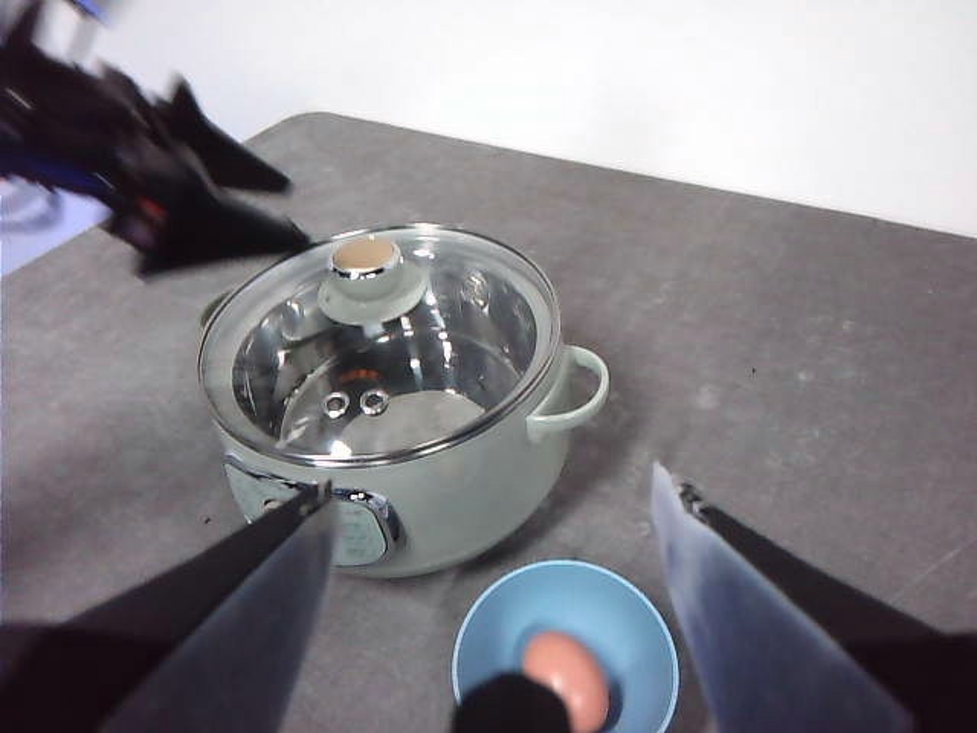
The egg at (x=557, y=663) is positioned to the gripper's right.
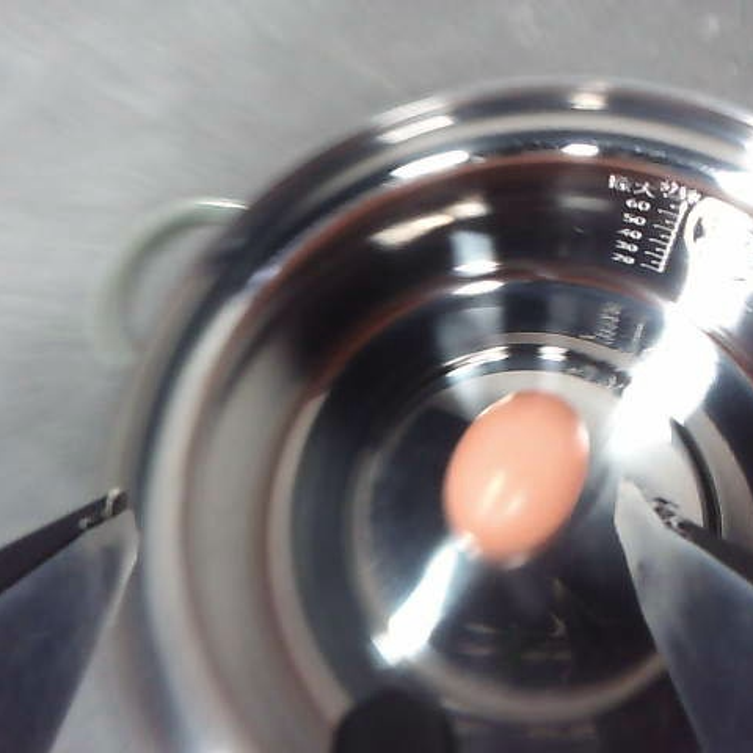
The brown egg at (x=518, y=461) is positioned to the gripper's right.
